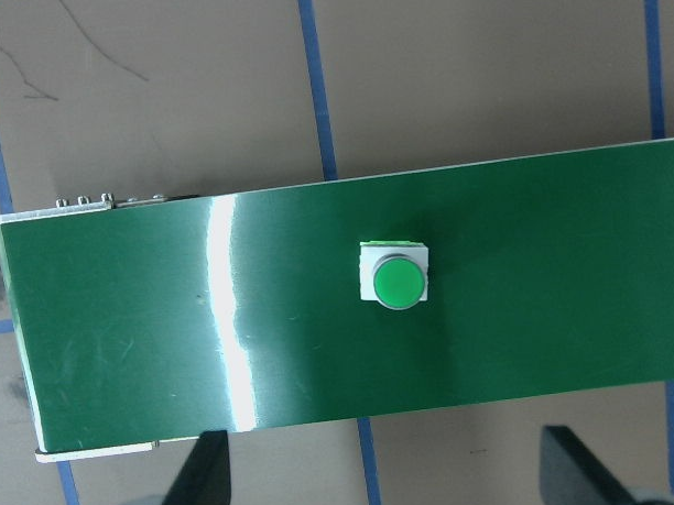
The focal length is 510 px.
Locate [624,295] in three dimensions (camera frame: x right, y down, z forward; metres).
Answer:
(0.180, 0.027, 0.315)

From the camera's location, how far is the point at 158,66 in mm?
367

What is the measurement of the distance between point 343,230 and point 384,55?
5.53 inches

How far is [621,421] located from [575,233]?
0.18 meters

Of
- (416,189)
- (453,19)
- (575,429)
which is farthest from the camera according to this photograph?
(575,429)

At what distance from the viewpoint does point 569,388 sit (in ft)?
1.05

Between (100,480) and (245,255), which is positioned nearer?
(245,255)

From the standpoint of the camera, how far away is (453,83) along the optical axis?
0.37 metres

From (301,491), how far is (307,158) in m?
0.26

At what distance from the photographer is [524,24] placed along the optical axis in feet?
1.18

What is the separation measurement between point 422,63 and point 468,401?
0.772ft

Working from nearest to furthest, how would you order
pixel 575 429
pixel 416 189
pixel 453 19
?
1. pixel 416 189
2. pixel 453 19
3. pixel 575 429

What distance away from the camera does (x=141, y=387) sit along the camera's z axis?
1.072 feet

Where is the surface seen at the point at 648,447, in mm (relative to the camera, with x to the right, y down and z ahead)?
(247, 155, 398)

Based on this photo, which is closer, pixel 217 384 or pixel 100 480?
pixel 217 384

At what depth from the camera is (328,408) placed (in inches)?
12.79

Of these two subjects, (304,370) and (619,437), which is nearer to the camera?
(304,370)

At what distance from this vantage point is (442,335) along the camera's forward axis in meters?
0.32

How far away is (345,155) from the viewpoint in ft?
1.22

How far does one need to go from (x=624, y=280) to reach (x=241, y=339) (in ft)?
0.80

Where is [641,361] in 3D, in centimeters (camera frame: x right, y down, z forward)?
(19.3, 6.9, 31.9)

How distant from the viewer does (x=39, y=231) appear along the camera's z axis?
1.028 feet

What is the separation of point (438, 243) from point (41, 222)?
0.24m
